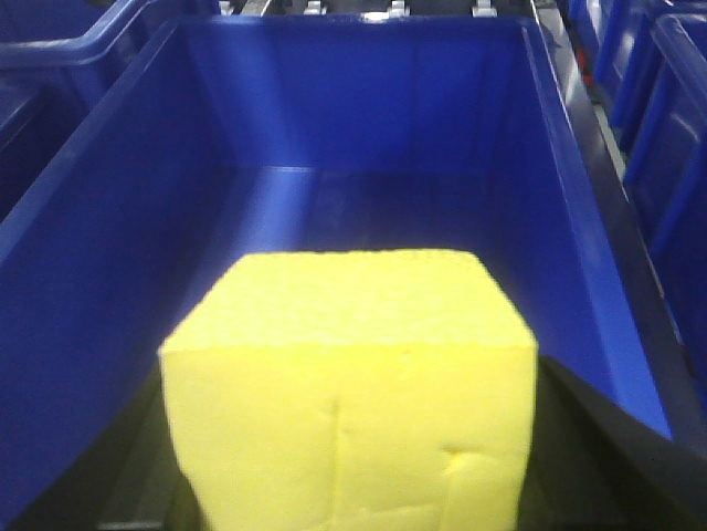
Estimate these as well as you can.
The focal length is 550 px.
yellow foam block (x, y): <352, 375>
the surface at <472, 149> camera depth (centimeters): 59.0
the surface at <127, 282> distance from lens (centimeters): 43.6
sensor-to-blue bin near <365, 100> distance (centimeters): 56.4
